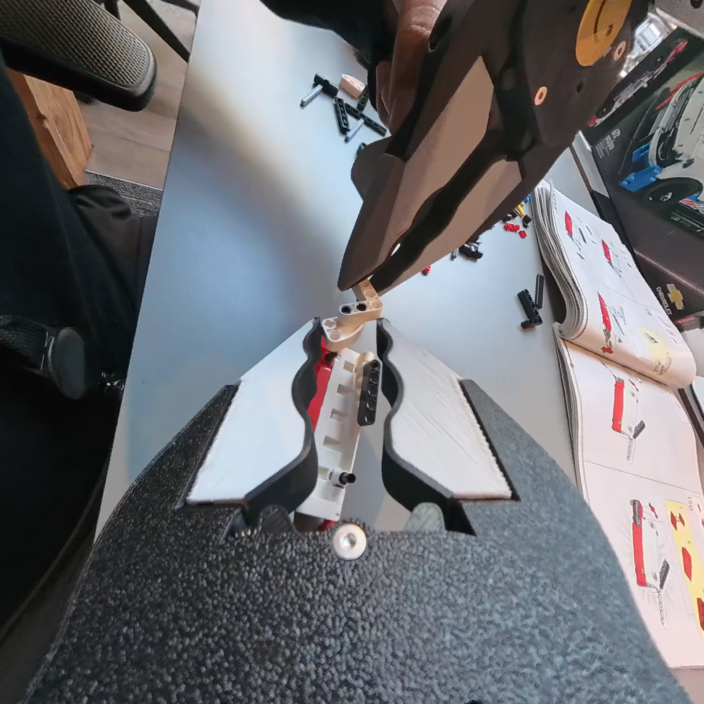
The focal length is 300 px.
How do the spot at pixel column 542, row 171 and the spot at pixel column 129, row 20 compare, which is closer to the camera?
Should be the spot at pixel column 542, row 171.
depth from camera for the spot at pixel column 417, row 180
125 mm.
Need to know if the spot at pixel column 454, row 321 is further from the camera than the spot at pixel column 23, row 615. Yes or no?
yes
How far away from the viewer does the spot at pixel column 440, row 127 sit?
It's 115 mm away.
What distance is the spot at pixel column 146, row 91 from the camera at?
Somewhere near 220 mm.
